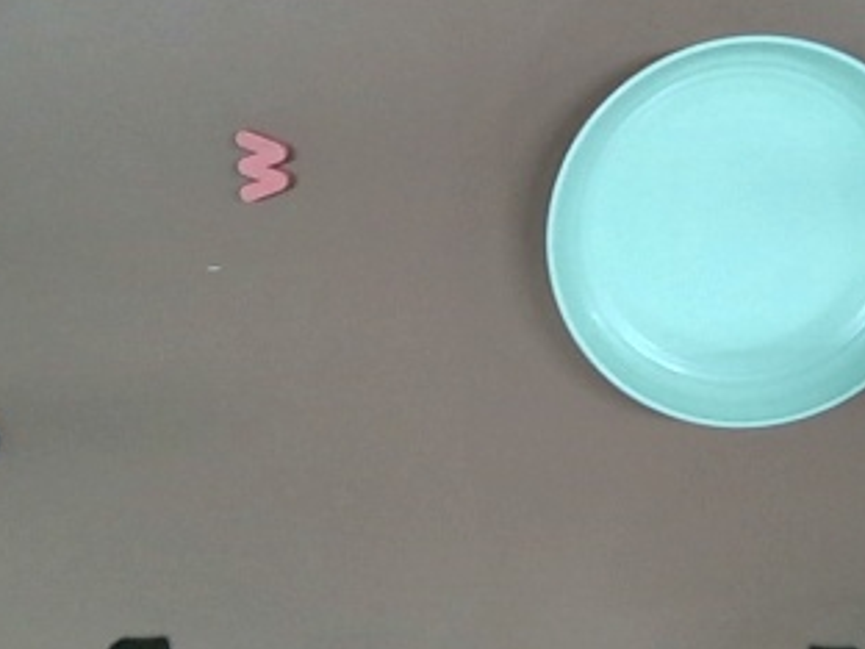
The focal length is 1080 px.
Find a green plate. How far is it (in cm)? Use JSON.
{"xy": [749, 231], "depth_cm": 54.3}
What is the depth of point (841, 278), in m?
0.550
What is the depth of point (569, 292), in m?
0.537
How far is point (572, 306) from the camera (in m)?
0.536
